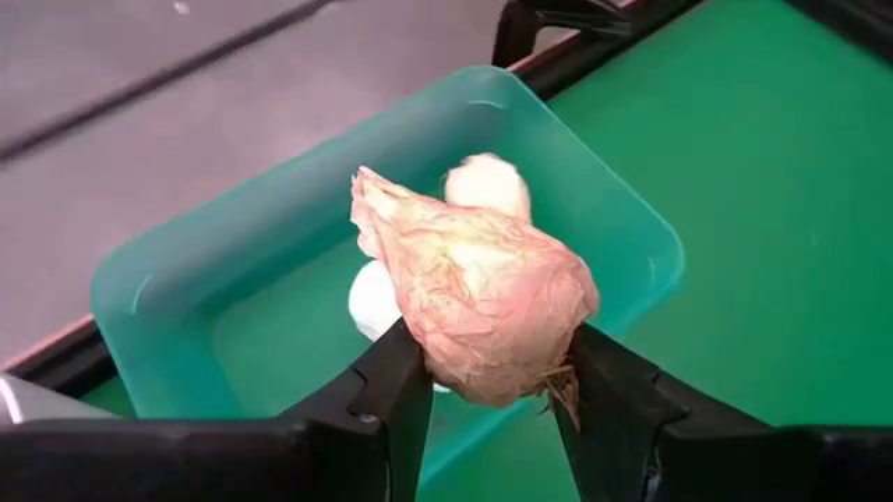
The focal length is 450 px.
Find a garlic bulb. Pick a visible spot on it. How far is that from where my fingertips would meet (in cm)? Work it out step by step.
Where the fingertips would meet: pixel (492, 334), depth ~ 11.0 cm
Garlic bulb: pixel (480, 301), depth ~ 8.4 cm
Ahead = object depth - fingertip depth = 8.4 - 11.0 = -2.6 cm
Right of the fingertips ~ -0.5 cm
Down from the fingertips ~ -1.0 cm
Straight-line distance = sqrt(ahead**2 + right**2 + down**2) = sqrt((-2.6)**2 + (-0.5)**2 + (-1.0)**2) = 2.8 cm
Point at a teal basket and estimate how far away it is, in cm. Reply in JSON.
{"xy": [166, 279], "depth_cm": 18.2}
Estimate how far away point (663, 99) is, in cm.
28.0
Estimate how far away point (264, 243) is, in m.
0.202
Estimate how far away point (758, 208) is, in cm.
24.7
